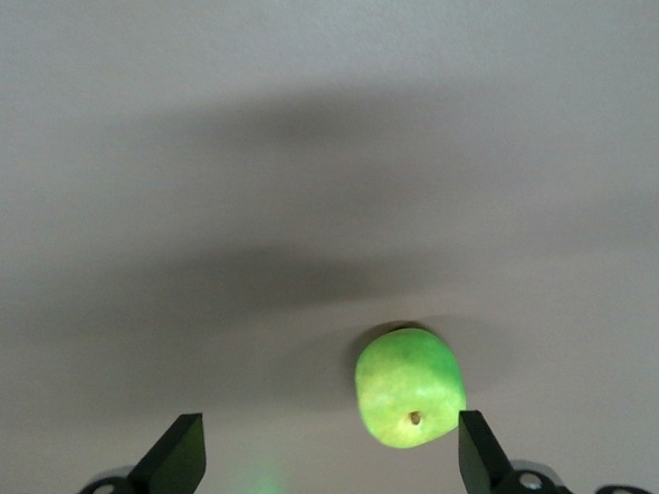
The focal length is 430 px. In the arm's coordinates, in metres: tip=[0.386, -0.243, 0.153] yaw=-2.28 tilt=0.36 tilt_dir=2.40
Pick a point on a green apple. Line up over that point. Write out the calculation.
Green apple: at (408, 377)
Where the gripper would land: (344, 245)
Error right in the image ≈ 0.041 m
Error up in the image ≈ -0.069 m
Image right, in the arm's axes = (cos(yaw), sin(yaw)) = (cos(-2.28), sin(-2.28)) = (-0.651, -0.759)
Image up, in the arm's axes = (-sin(yaw), cos(yaw)) = (0.759, -0.651)
Move = error right · image right + error up · image up = 0.041 · (-0.651, -0.759) + (-0.069) · (0.759, -0.651) = (-0.079, 0.014) m
Target = tip + move = (0.386, -0.243) + (-0.079, 0.014) = (0.307, -0.229) m
Distance to move = √((-0.079)² + 0.014²) = 0.080 m
Lined up to begin with (within 0.02 m)? 0.080 ≥ 0.02, so no
